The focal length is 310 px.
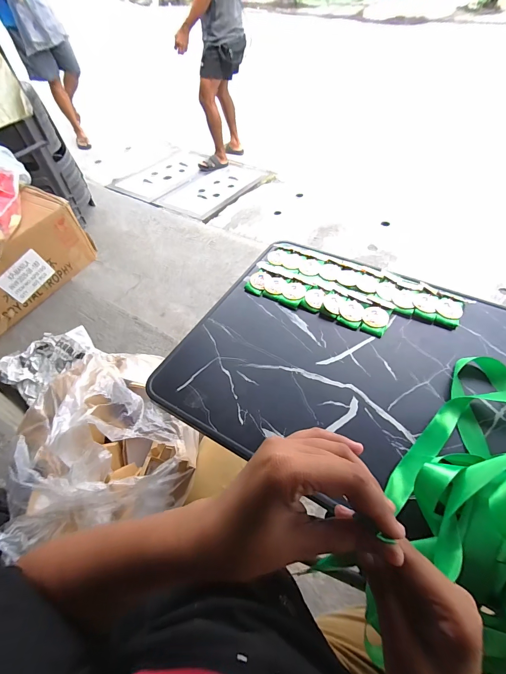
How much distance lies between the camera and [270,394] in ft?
1.348

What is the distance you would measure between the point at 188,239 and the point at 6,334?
100.6 centimetres

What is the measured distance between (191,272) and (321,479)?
1563 mm

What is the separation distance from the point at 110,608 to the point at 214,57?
251.4cm

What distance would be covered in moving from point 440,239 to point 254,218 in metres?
1.137

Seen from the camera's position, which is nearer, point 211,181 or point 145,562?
point 145,562

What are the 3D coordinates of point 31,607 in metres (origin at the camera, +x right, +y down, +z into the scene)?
(-0.159, 0.195, 0.226)

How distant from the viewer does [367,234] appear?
1.912 meters

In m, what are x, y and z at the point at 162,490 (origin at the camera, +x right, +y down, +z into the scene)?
(-0.131, 0.221, 0.453)

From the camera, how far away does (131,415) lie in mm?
535

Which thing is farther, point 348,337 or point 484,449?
point 348,337

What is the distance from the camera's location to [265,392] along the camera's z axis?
412mm

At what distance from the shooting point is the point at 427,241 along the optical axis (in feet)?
6.128

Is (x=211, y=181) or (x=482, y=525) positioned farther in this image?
(x=211, y=181)

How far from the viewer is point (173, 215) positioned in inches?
74.73

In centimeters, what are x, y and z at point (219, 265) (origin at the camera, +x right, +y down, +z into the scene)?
(-17.7, -38.6, 168.6)

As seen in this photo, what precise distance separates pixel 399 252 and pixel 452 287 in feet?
1.132

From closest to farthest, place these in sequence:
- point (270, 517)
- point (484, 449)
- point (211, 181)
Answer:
point (270, 517) → point (484, 449) → point (211, 181)

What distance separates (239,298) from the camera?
0.520 metres

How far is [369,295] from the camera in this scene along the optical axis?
50.2 centimetres

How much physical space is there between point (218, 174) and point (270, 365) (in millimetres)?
2373

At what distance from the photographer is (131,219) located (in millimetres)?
1867

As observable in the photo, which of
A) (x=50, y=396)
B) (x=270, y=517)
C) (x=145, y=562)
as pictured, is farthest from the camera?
(x=50, y=396)
